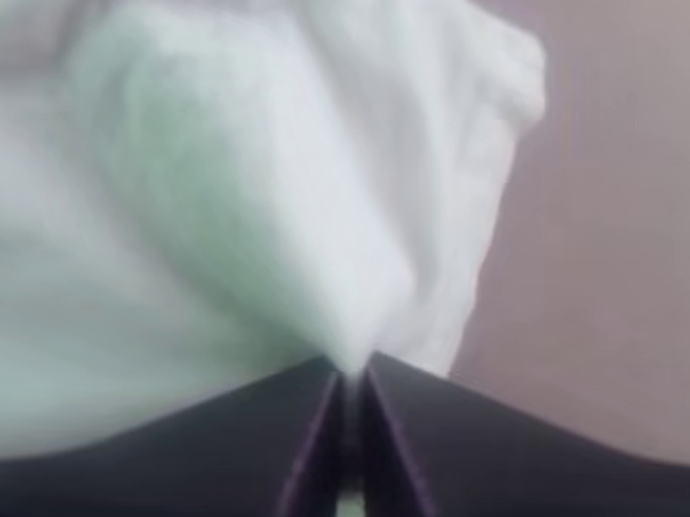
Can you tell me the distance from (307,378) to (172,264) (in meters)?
0.040

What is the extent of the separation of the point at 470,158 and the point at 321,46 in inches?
1.58

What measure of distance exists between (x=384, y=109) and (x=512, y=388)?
84 millimetres

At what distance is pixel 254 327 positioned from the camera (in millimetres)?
115

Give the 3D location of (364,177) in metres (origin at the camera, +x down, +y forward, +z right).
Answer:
(-0.014, 0.121, 0.004)

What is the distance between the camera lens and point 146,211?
119mm

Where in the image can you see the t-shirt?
(2, 217)

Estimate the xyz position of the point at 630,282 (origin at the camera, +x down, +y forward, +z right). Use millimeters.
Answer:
(7, 164, 73)

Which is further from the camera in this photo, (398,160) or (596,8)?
(596,8)

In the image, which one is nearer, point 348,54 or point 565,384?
point 348,54

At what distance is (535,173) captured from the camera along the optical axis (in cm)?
17.0

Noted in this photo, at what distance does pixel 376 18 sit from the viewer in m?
0.122

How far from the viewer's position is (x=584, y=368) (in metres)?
0.165

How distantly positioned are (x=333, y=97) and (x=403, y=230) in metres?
0.028

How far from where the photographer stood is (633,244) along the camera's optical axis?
0.538 feet

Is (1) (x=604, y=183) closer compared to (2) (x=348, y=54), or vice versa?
(2) (x=348, y=54)

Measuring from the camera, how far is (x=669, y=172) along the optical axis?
16.3cm

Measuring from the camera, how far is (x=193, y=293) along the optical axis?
118 mm
